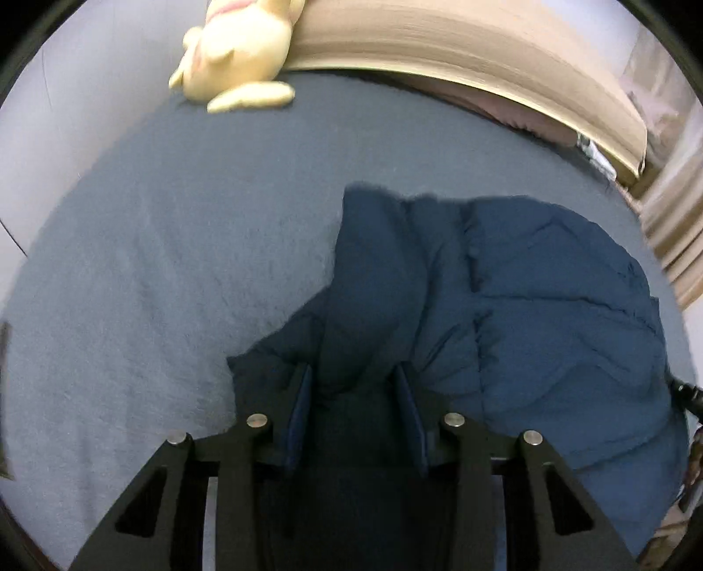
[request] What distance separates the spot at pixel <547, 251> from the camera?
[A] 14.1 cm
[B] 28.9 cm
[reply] [A]
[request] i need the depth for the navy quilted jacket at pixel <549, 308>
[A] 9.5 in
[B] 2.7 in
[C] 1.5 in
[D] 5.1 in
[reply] [D]
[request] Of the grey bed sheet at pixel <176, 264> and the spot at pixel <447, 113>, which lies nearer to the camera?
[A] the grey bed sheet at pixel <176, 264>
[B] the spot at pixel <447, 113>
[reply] [A]
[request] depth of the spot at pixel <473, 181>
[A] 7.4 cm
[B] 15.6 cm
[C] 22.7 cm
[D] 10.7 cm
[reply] [C]
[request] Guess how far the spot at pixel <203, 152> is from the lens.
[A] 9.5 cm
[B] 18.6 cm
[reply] [B]
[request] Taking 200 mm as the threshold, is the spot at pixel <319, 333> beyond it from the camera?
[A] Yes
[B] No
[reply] [B]
